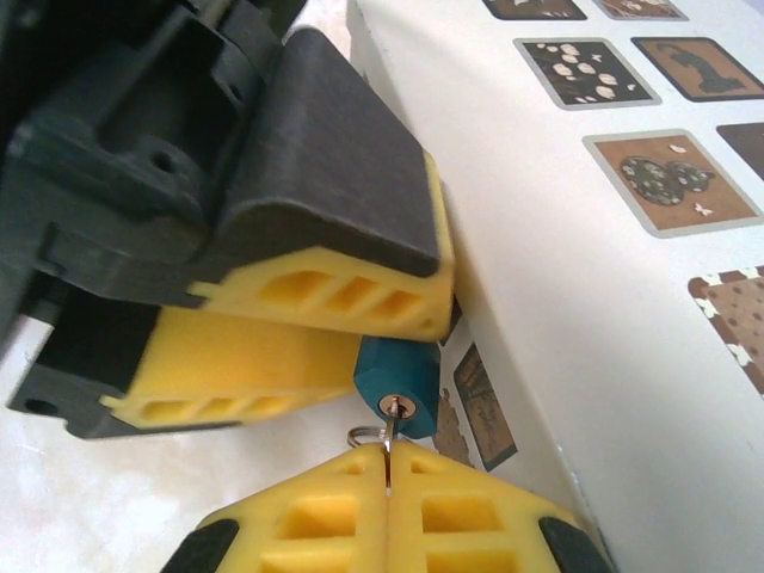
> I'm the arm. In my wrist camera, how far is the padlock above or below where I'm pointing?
Up: 13mm
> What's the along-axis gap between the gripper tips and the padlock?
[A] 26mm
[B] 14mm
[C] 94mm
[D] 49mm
[B] 14mm
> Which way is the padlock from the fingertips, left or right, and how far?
Right: 3mm
